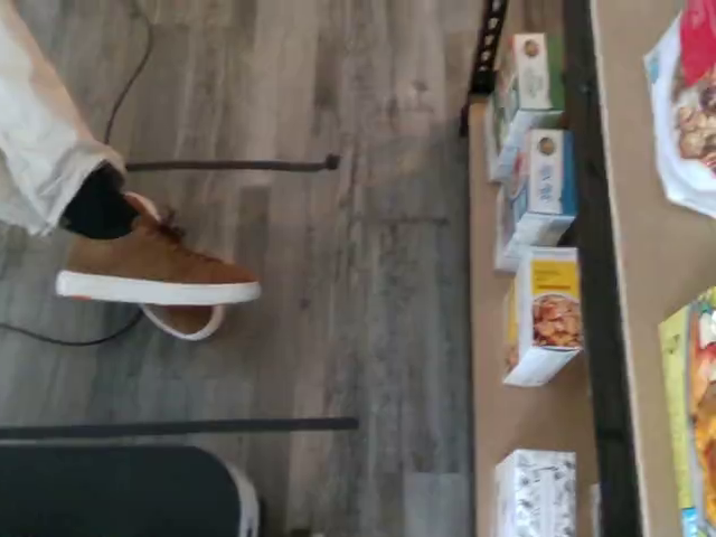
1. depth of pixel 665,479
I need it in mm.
approx. 315 millimeters
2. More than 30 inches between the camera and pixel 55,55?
yes
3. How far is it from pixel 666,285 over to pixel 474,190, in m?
approx. 0.743 meters
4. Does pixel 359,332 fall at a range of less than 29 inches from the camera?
no
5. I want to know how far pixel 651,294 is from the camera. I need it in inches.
approx. 13.7 inches
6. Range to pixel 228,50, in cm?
approx. 128.5 centimeters
